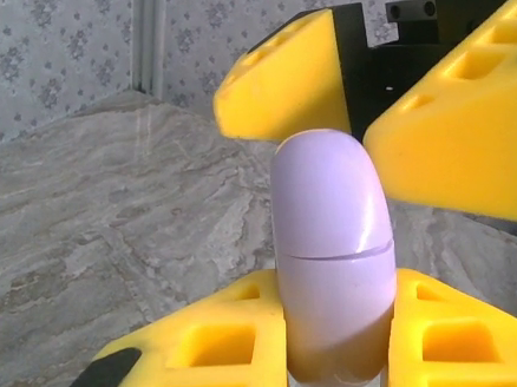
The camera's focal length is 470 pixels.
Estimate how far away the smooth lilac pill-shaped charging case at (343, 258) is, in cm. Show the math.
True span ≈ 2.0 cm
Edges: (275, 265), (395, 253)
Apparent span = √((395 - 275)² + (265 - 253)²) = 121 px
Depth = focal length · true span / apparent span = 470 · 2.0 / 121 = 7.8 cm
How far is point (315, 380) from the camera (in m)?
0.075
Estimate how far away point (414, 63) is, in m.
0.186
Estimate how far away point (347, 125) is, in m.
0.195
